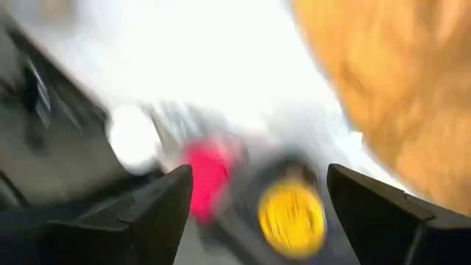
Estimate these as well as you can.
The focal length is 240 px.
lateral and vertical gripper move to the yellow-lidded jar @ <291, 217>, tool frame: 1 in to the right, then 3 in down.
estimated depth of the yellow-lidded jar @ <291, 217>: 7 in.
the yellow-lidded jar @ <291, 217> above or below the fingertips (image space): Below.
